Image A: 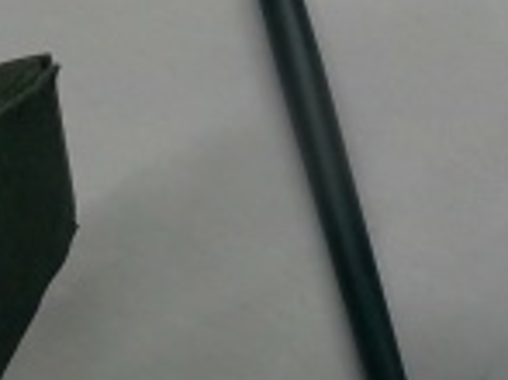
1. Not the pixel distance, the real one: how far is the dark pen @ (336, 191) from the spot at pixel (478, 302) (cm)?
3.2 cm
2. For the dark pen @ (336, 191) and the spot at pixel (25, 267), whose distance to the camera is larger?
the dark pen @ (336, 191)
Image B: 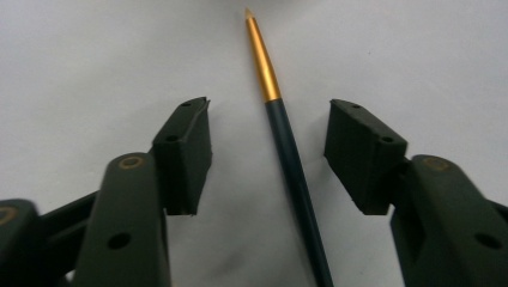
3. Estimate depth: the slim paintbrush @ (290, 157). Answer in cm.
10.6 cm
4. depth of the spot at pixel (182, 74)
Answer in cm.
10.9 cm
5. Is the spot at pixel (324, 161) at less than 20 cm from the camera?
yep
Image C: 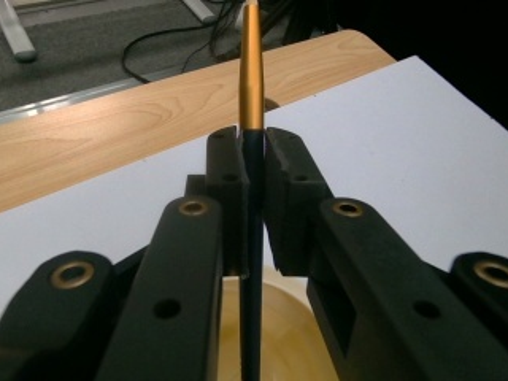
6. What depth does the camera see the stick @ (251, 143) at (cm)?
11.1 cm
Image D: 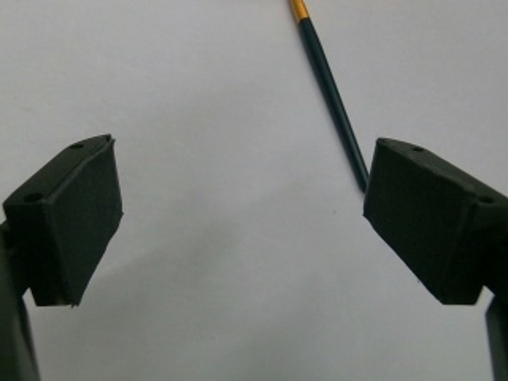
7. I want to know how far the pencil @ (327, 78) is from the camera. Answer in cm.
18.7 cm
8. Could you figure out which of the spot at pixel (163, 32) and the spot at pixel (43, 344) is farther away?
the spot at pixel (163, 32)
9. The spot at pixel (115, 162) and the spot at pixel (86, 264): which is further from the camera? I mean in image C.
the spot at pixel (115, 162)
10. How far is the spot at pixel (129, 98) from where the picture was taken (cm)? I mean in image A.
13.4 cm
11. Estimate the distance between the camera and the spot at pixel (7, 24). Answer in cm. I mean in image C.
121.5 cm
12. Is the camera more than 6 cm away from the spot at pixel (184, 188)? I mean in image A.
yep
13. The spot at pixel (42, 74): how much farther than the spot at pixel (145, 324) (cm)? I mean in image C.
112.2 cm
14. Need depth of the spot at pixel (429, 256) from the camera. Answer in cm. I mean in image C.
29.4 cm
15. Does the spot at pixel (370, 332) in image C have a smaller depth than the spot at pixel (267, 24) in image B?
yep
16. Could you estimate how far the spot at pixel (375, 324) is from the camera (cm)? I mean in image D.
13.8 cm
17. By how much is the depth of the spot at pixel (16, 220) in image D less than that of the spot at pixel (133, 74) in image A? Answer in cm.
6.9 cm
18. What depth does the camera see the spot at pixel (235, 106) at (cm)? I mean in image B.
11.0 cm
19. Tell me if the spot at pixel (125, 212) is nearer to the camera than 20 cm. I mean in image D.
yep
